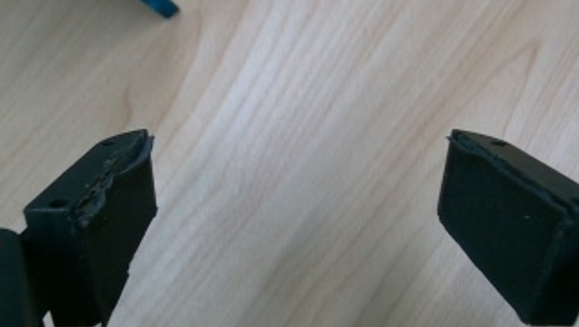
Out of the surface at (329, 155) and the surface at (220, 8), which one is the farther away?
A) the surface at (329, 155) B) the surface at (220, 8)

B

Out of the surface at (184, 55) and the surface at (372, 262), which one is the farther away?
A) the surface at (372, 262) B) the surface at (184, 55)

B

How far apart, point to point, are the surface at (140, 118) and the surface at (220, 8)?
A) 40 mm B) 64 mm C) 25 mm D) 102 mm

B

